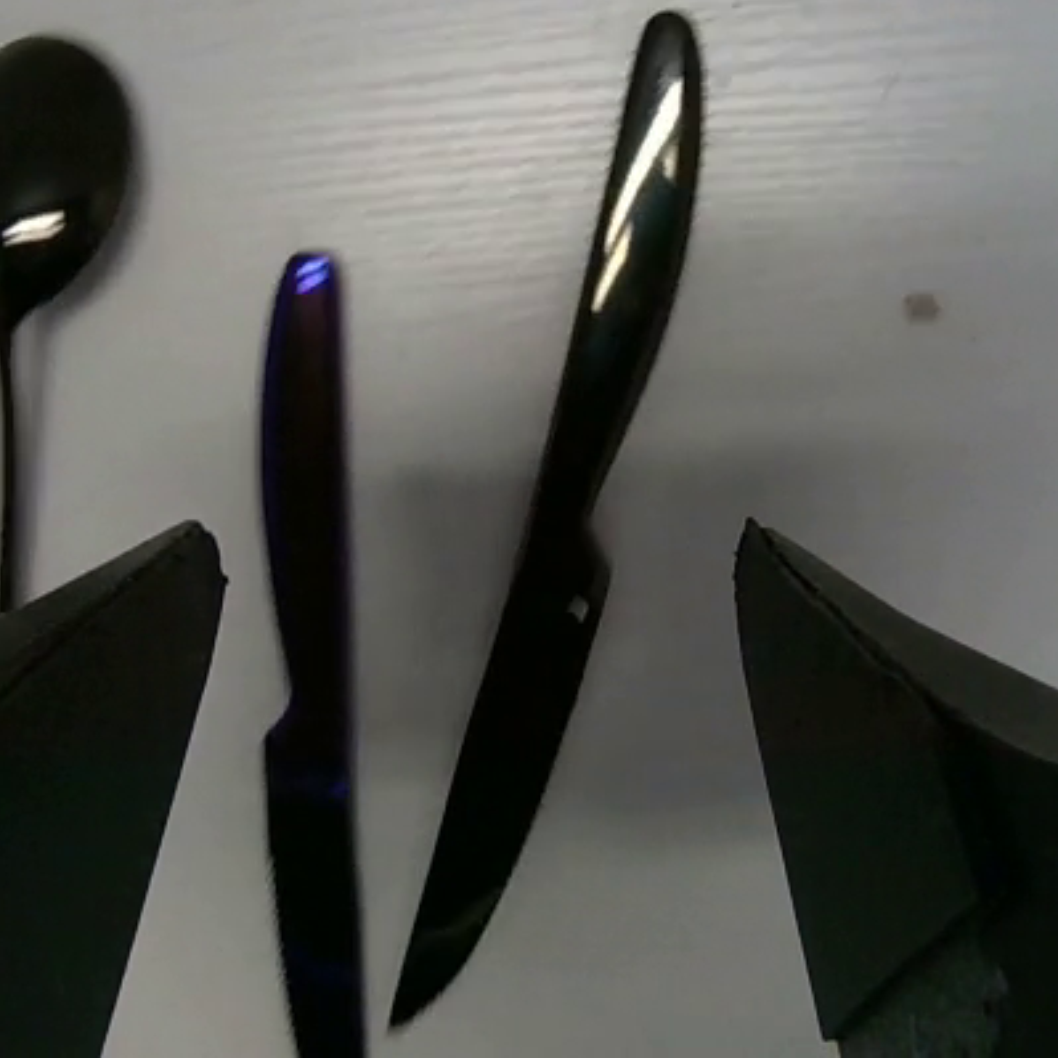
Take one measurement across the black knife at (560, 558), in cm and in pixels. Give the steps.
Physical size ~ 20.2 cm
Edge pixels: (453, 979), (694, 34)
Size in the image = sqrt((694 - 453)**2 + (979 - 34)**2) = 975 px
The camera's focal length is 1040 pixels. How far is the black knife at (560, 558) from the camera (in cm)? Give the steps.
Depth = focal length * physical size / size in the image = 1040 * 20.2 / 975 = 21.5 cm
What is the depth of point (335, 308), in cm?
20.4
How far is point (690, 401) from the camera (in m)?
0.200
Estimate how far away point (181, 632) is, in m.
0.132
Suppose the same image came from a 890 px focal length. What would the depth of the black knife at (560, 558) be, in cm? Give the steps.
Depth = focal length * physical size / size in the image = 890 * 20.2 / 975 = 18.4 cm
